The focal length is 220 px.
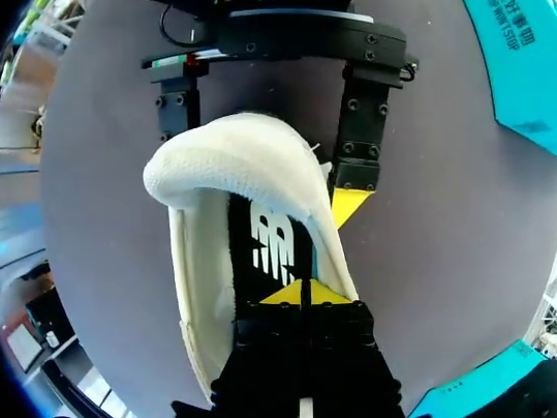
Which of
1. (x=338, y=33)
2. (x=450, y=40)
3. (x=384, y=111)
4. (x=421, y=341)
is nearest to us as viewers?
(x=338, y=33)

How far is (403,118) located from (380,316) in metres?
0.181

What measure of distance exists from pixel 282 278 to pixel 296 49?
0.123 metres

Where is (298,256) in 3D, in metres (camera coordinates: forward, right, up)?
(0.124, 0.011, -0.027)

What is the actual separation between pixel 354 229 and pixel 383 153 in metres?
0.064

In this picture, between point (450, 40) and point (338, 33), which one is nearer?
point (338, 33)

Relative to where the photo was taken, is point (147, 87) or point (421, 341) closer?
point (147, 87)

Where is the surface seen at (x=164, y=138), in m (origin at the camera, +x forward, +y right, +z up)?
(0.104, -0.064, 0.038)

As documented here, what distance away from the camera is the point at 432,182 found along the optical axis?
152 millimetres

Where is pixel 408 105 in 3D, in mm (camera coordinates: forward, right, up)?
(144, 107, 88)

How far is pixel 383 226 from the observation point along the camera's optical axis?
0.161 metres

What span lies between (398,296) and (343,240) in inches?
3.27

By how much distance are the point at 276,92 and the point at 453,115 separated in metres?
0.165

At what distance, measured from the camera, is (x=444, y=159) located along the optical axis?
5.84 inches

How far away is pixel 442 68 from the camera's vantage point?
0.133 metres

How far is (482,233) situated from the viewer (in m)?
0.155

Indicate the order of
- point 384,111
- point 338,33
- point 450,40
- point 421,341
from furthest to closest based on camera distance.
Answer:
point 421,341 > point 450,40 > point 384,111 > point 338,33

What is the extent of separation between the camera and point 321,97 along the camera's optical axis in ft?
0.490

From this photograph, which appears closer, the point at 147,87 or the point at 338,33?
the point at 338,33

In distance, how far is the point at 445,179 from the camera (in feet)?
0.495

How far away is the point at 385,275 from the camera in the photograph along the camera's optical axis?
167 mm

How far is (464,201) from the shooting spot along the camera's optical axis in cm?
15.2

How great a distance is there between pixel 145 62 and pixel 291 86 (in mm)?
110
